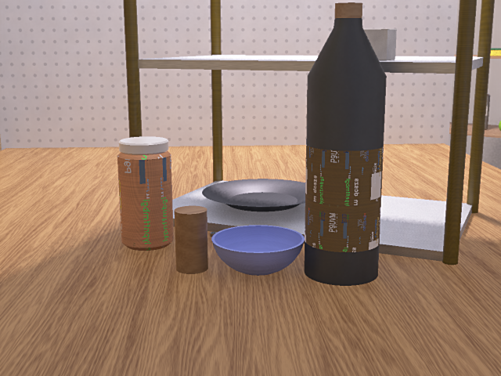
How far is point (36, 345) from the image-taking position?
23.32 inches

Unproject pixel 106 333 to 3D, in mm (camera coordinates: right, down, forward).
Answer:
(-138, 139, 616)

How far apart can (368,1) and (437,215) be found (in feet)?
2.774

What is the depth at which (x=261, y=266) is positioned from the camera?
2.420 feet

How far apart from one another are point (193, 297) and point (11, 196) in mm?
599

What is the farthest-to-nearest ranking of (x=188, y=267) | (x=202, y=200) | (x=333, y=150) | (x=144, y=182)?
(x=202, y=200) > (x=144, y=182) > (x=188, y=267) > (x=333, y=150)

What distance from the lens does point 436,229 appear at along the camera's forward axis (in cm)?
90.1

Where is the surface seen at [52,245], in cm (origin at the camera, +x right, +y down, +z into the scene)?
(-27.1, 7.9, 88.0)

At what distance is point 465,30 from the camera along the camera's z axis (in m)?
0.737

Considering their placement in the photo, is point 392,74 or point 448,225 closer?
point 448,225

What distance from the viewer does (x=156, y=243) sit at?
2.799 ft

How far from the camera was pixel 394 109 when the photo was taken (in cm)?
170.8

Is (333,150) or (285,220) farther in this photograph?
(285,220)

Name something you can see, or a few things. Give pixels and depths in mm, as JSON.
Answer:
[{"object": "cylinder", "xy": [191, 240], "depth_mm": 761}, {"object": "bottle", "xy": [344, 155], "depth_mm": 699}]

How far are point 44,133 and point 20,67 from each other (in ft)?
0.574

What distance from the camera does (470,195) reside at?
40.68 inches

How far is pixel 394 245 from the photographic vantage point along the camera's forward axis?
0.833 metres

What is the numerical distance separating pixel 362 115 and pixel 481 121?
1.294 feet
